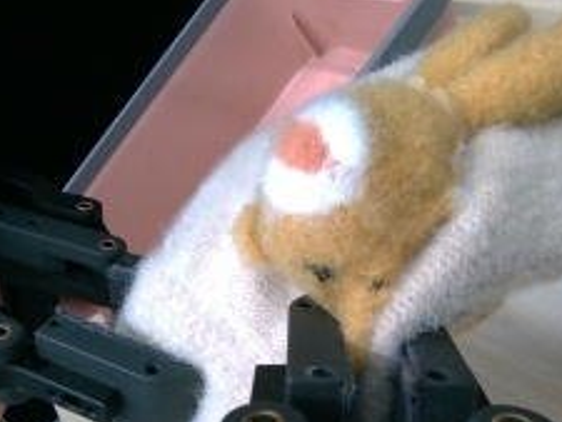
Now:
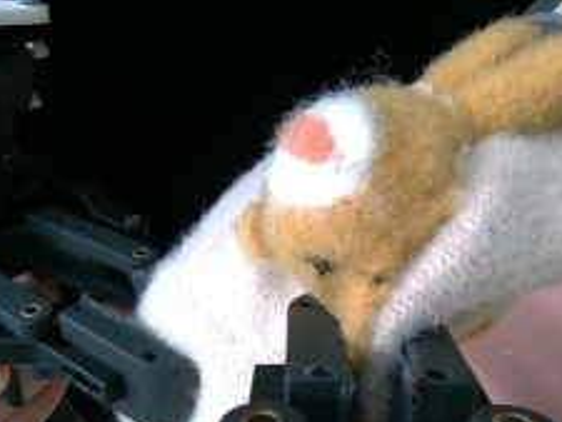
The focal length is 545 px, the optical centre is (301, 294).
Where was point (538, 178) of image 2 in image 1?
moved
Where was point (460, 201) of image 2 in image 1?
moved
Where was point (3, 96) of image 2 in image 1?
moved
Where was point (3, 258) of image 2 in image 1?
moved
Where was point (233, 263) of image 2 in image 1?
moved
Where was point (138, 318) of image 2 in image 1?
moved
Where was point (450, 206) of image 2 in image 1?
moved
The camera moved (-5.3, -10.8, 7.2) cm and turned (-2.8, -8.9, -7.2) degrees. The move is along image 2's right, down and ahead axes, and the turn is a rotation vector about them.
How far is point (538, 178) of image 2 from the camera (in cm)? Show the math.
In image 1: it moved, so can't triangulate
Depth ≈ 8.7 cm
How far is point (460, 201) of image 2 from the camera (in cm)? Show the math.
In image 1: it moved, so can't triangulate
Depth ≈ 8.8 cm
